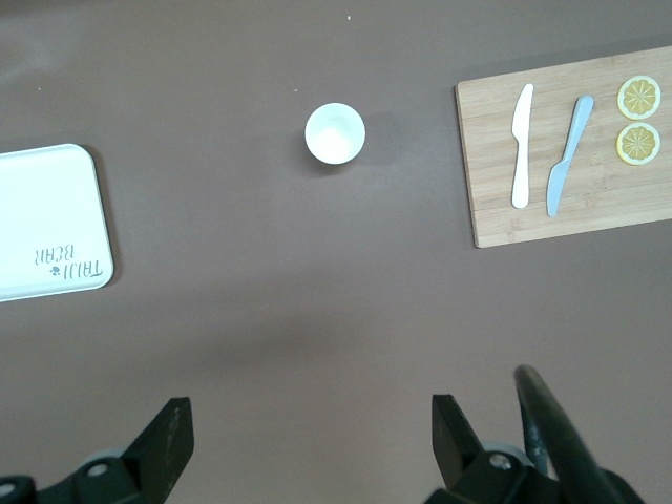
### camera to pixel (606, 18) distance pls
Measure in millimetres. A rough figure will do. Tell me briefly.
Maybe 567 mm.

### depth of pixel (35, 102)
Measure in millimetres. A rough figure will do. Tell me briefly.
Roughly 603 mm from the viewpoint.

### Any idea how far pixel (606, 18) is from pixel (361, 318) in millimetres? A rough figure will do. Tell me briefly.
Around 552 mm, point to point.

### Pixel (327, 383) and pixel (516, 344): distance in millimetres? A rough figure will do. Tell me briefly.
I'd say 296 mm.

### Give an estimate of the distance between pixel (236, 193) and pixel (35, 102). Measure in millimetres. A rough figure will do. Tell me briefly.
It comes to 332 mm.

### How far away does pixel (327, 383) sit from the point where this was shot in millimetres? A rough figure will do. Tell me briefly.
It's about 632 mm away.

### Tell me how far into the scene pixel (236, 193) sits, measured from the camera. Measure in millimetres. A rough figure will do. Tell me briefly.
Close to 608 mm.

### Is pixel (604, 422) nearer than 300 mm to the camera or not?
No

